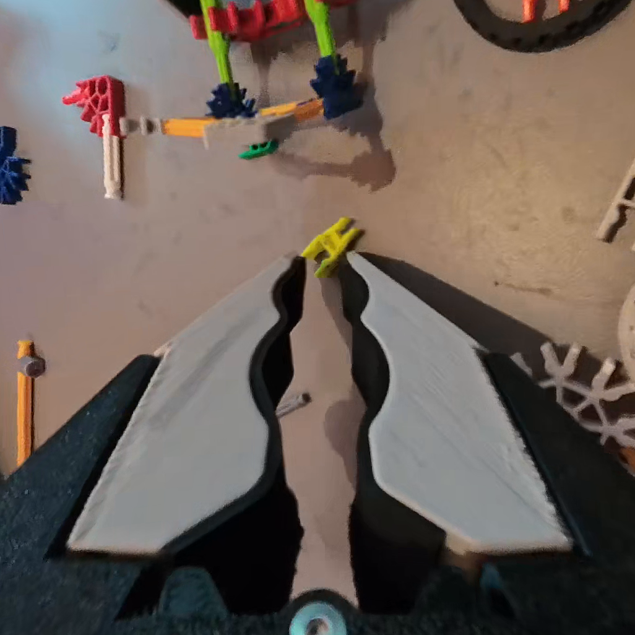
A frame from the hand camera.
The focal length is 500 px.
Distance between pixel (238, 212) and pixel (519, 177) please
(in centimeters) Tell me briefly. Between pixel (238, 212) and pixel (519, 177), the distance is 9.4 cm.
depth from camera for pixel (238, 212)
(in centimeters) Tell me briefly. In this image, the depth of pixel (238, 212) is roughly 17.5 cm.
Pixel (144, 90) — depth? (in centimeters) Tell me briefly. From the viewpoint of this photo, pixel (144, 90) is 19.6 cm away.
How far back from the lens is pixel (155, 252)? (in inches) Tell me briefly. Measured from the camera, pixel (155, 252) is 8.0 in away.
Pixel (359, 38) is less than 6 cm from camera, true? no
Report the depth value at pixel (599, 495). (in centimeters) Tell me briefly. The camera is separated from pixel (599, 495) by 6.9 cm.
